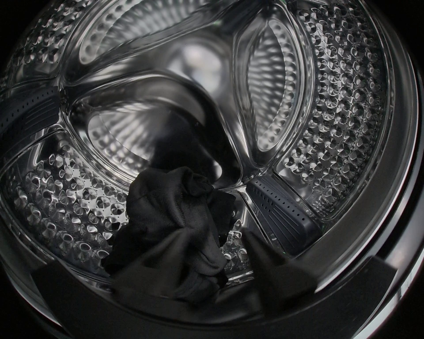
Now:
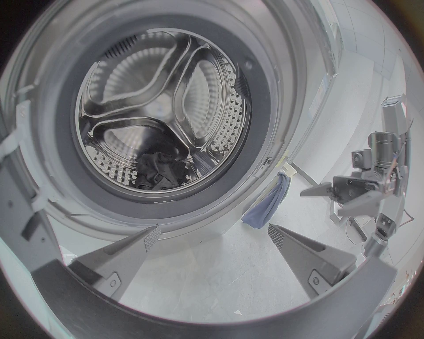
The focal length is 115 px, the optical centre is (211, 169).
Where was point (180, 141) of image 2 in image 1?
[228, 148]
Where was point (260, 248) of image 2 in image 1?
out of view
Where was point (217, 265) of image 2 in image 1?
out of view
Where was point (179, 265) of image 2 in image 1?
out of view
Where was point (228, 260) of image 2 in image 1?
out of view
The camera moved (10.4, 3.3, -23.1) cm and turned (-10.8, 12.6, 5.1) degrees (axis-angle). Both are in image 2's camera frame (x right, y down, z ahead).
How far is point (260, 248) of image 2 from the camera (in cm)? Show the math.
In image 1: out of view, so can't triangulate
Estimated depth ≈ 53.1 cm
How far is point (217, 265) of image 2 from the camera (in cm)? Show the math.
In image 1: out of view, so can't triangulate
Estimated depth ≈ 41.3 cm
